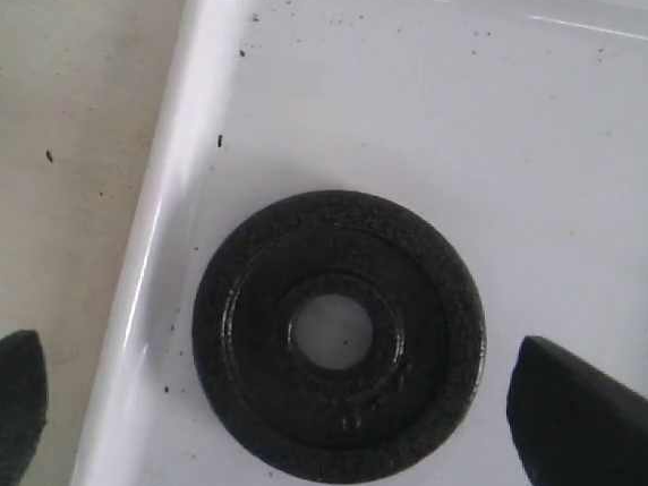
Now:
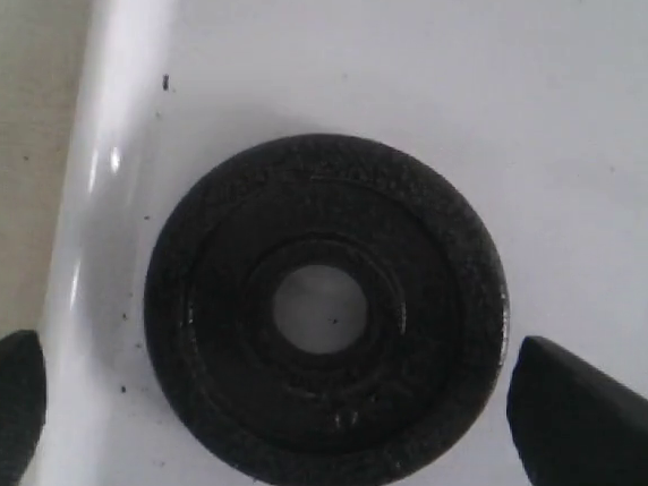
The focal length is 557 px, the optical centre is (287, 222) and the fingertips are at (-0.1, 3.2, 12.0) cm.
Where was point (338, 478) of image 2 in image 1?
[343, 471]
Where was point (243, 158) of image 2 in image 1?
[281, 205]
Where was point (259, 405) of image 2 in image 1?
[282, 402]
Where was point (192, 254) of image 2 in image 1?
[235, 279]
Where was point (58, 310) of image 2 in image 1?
[122, 318]
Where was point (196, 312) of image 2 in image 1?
[234, 326]
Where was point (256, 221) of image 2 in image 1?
[289, 253]
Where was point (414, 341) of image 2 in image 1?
[409, 360]
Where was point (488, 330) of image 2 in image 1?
[469, 355]
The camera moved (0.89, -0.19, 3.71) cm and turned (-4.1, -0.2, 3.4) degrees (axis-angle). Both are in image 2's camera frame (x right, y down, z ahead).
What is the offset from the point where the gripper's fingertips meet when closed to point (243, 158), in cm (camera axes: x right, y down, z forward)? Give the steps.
Same point in image 1: (281, 205)
Lens distortion: small
Corrected for the turn = (281, 205) rotated by (4.1, 0.2, -3.4) degrees = (281, 165)
Shift in x = 281 − 243 = 38 px
Pixels from centre = 281 − 287 = -6 px
Depth = (focal length × move right − pixels from centre × move ahead) / shift = (557 × 0.89 − (-6) × 3.71) / 38 = (495.73 − (-22.26)) / 38 = 517.99 / 38 = 13.6 cm
Right of the camera = (x − centre x) × depth / focal length = (243 − 287) × 13.6 / 557 = -1.1 cm
Down from the camera = (y − centre y) × depth / focal length = (158 − 222) × 13.6 / 557 = -1.6 cm
From the fingertips = (right, down, depth) − fingertips = (-1.1, -1.6, 13.6) − (-0.1, 3.2, 12.0) = (-1.0, -4.8, 1.6) cm
Between the fingers? no
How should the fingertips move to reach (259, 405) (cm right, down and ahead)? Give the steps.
Same point in image 1: (282, 402)
Lens distortion: small
Corrected for the turn = (282, 402) rotated by (4.1, 0.2, -3.4) degrees = (293, 359)
Shift in y = 359 − 405 = -46 px
Pixels from centre = 359 − 222 = 137 px
Depth = (focal length × move down − pixels from centre × move ahead) / shift = (557 × (-0.19) − 137 × 3.71) / (-46) = (-105.83 − 508.27) / (-46) = -614.1 / (-46) = 13.3 cm
Right of the camera = (x − centre x) × depth / focal length = (259 − 287) × 13.3 / 557 = -0.7 cm
Down from the camera = (y − centre y) × depth / focal length = (405 − 222) × 13.3 / 557 = 4.4 cm
From the fingertips = (right, down, depth) − fingertips = (-0.7, 4.4, 13.3) − (-0.1, 3.2, 12.0) = (-0.6, 1.2, 1.3) cm
Between the fingers? maybe
